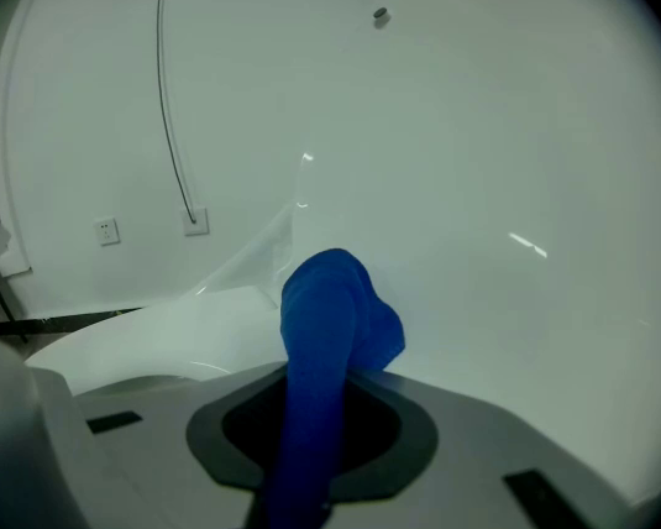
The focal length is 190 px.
Now determine: pixel (230,136) or pixel (302,366), which is farther from the camera?
(1) pixel (230,136)
(2) pixel (302,366)

(1)

What distance separates pixel (373,344) from the camera?
(1) 11 centimetres
(2) 18 centimetres

(1)

Which one is closer to the lens, pixel (299,288) or pixel (274,339), in this image?
(1) pixel (274,339)
(2) pixel (299,288)

(2)

Measure how much further back pixel (148,360) is relative to pixel (332,423).
(1) 1 centimetre
(2) 3 centimetres

(2)

